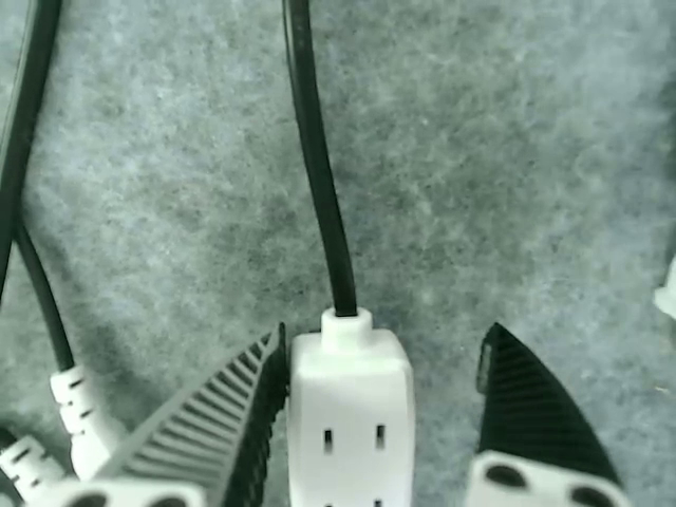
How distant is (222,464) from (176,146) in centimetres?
6.3

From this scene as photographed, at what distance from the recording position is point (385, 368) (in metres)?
0.096

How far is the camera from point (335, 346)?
0.328 feet

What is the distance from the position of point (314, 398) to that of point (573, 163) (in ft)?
0.247

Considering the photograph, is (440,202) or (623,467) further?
(623,467)

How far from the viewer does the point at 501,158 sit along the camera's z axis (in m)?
0.105

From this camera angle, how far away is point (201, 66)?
0.098 m

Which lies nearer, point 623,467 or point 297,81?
point 297,81

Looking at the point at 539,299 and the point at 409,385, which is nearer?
the point at 409,385

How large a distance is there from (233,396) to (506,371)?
54mm

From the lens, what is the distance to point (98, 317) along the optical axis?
0.110 m

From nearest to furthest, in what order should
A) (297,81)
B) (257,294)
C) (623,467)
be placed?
(297,81), (257,294), (623,467)

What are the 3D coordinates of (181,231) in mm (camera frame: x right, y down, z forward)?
(-32, -4, 106)

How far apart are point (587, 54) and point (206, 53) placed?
7.8 centimetres

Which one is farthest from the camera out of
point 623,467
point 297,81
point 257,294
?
point 623,467

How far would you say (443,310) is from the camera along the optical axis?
0.116m

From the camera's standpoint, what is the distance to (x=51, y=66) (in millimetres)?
97

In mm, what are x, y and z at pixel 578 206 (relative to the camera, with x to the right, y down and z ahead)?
(57, -9, 110)

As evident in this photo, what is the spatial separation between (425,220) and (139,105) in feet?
0.216

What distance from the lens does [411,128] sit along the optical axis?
0.336ft

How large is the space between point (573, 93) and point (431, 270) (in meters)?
0.048

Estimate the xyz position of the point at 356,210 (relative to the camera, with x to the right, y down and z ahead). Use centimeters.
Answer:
(0.7, -0.8, 10.7)

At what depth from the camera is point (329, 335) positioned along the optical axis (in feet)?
0.329
